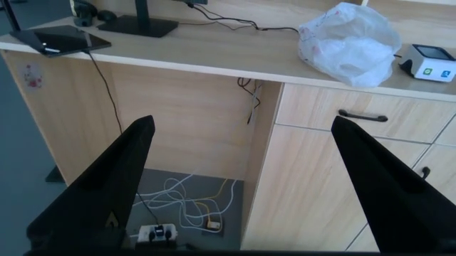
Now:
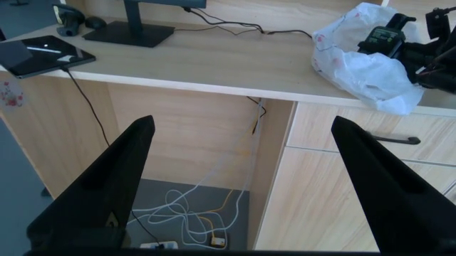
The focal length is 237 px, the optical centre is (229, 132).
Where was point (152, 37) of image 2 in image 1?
[159, 27]
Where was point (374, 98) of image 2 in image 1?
[348, 76]
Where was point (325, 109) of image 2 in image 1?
[308, 89]
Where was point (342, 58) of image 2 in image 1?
[318, 45]
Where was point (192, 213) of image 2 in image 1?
[189, 199]
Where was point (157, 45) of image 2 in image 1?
[164, 35]
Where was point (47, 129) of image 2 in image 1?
[60, 111]
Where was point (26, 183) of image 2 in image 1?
[31, 169]
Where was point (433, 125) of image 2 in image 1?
[398, 105]
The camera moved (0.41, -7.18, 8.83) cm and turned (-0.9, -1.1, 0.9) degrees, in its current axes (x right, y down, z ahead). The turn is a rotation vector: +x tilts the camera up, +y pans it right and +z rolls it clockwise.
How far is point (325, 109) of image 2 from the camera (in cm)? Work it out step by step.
Same point in image 1: (308, 89)
Lens distortion: small
Without the rotation = (308, 89) rotated by (0.9, 1.1, -0.9) degrees = (313, 84)
Shift in y = 84 − 109 = -25 px
Pixels from centre = 84 − 132 = -48 px
Depth = (focal length × move down − pixels from centre × move ahead) / shift = (237 × (-7.18) − (-48) × 8.83) / (-25) = (-1701.66 − (-423.84)) / (-25) = -1277.82 / (-25) = 51.1 cm
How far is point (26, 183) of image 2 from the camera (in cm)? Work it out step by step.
Same point in image 1: (31, 169)
Lens distortion: small
Without the rotation = (31, 169) rotated by (0.9, 1.1, -0.9) degrees = (40, 168)
Shift in y = 168 − 183 = -15 px
Pixels from centre = 168 − 132 = 36 px
Depth = (focal length × move down − pixels from centre × move ahead) / shift = (237 × (-7.18) − 36 × 8.83) / (-15) = (-1701.66 − 317.88) / (-15) = -2019.54 / (-15) = 134.6 cm
